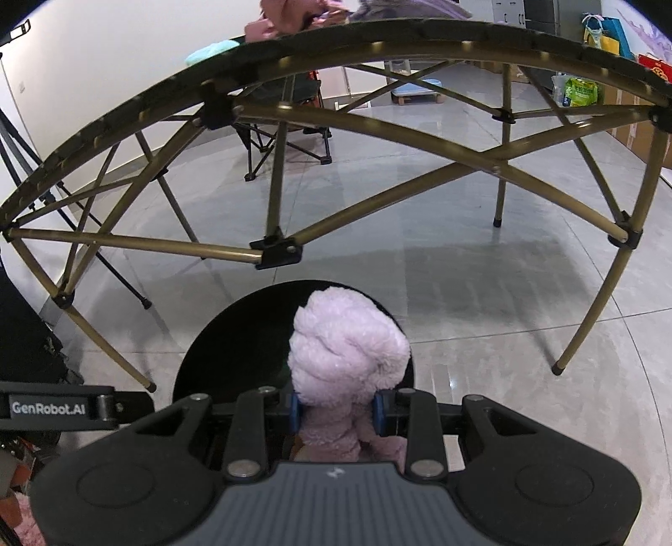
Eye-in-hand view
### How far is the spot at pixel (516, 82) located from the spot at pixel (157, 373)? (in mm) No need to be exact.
3374

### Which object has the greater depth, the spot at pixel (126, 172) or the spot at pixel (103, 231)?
spot at pixel (126, 172)

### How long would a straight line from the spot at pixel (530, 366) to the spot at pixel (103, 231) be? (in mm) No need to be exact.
675

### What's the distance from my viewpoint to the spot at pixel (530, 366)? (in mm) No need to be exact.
480

